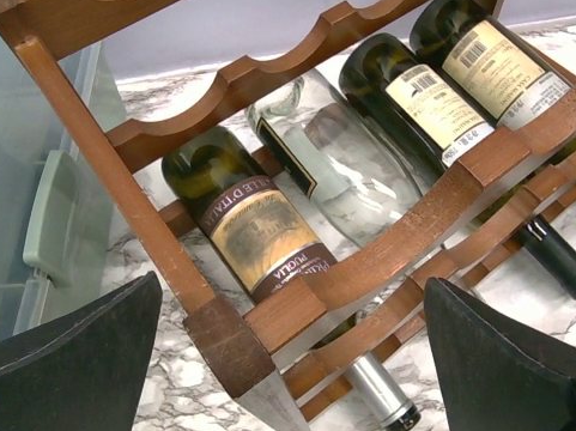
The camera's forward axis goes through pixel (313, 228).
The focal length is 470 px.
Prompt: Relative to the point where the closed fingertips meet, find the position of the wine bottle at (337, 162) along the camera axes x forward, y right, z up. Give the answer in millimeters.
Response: [245, 27, 74]

